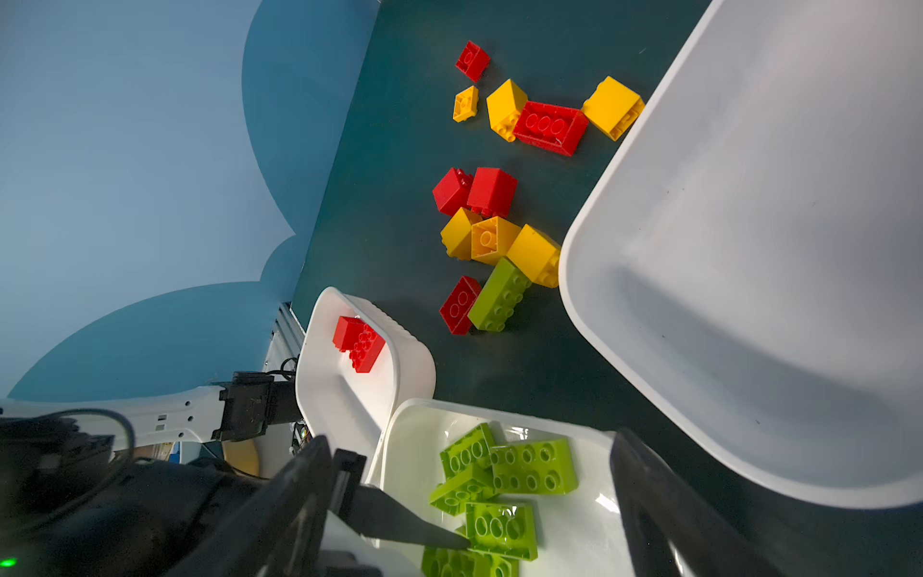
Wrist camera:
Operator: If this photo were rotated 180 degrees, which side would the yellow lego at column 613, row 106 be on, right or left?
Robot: Left.
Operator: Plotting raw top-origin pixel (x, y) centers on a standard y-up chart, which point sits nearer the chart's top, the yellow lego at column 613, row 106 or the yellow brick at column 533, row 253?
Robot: The yellow brick.
